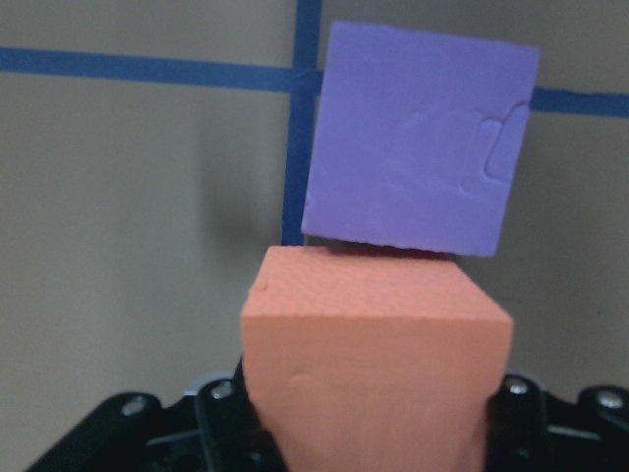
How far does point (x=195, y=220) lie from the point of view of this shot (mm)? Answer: I'd estimate 188 mm.
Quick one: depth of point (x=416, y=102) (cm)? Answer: It's about 12.7 cm away.
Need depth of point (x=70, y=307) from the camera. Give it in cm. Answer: 19.3 cm from the camera.
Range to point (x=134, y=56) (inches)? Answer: It's roughly 7.1 in from the lens.
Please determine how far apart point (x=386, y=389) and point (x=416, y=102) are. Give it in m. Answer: It's about 0.077 m.
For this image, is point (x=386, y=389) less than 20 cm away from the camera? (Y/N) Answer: Y.
